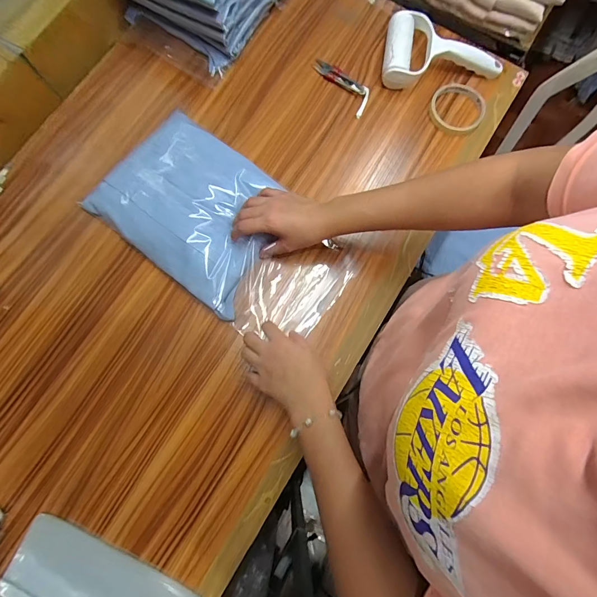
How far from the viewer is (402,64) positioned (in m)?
0.539

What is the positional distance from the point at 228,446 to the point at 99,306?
26.8 cm

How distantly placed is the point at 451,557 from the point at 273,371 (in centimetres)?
27.0

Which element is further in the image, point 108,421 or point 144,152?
point 144,152

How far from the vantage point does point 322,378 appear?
40.1 cm

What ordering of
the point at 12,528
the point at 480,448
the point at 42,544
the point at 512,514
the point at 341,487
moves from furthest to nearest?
the point at 42,544
the point at 12,528
the point at 341,487
the point at 480,448
the point at 512,514

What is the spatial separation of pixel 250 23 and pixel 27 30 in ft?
1.071

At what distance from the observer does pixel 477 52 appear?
0.553 m

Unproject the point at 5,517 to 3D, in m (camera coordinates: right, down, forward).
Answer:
(-0.362, 0.271, 0.435)

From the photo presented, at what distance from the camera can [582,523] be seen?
13.6 centimetres

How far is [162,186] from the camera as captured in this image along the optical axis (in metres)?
0.503

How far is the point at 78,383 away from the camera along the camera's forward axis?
48.0cm

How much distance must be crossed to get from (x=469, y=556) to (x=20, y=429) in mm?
552

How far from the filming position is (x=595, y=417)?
0.508 ft

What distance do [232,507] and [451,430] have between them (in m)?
0.368

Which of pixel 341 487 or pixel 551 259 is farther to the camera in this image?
pixel 341 487

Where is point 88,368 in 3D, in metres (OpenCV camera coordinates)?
(-0.289, 0.097, 0.483)

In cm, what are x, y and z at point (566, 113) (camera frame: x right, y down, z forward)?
(128.2, -88.3, 168.0)

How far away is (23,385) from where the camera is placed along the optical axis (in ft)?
1.595

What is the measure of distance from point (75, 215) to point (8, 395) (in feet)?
0.874

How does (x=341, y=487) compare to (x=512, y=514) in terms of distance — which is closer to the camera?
(x=512, y=514)

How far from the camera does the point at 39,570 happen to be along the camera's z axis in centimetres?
45.2

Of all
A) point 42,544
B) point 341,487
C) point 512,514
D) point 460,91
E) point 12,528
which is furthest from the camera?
point 460,91
